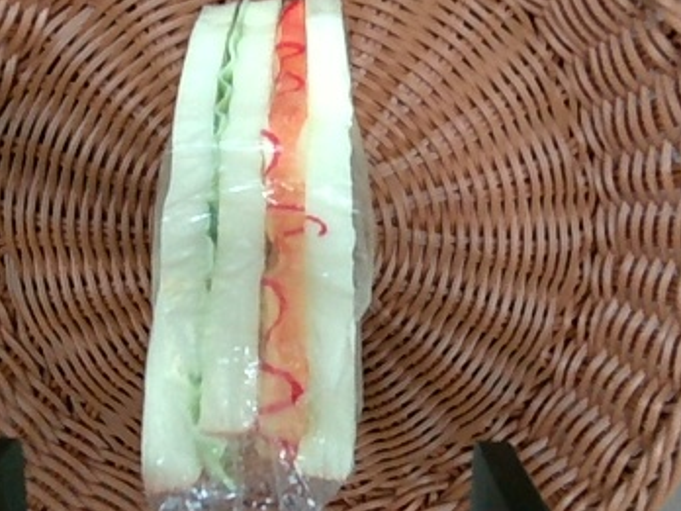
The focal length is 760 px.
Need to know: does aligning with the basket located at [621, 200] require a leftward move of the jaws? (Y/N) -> N
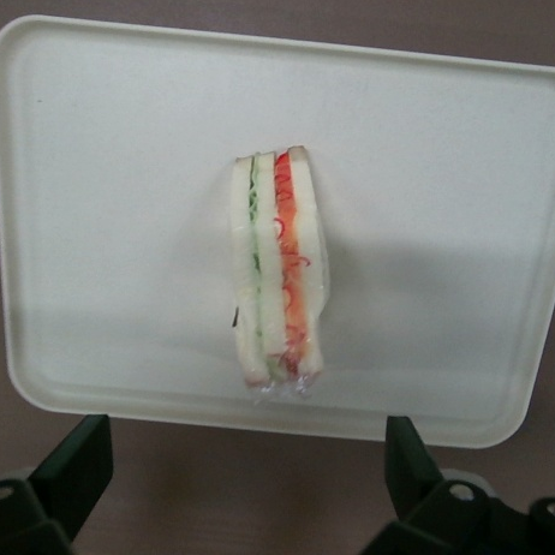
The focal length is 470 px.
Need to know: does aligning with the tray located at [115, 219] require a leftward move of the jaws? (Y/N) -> Y
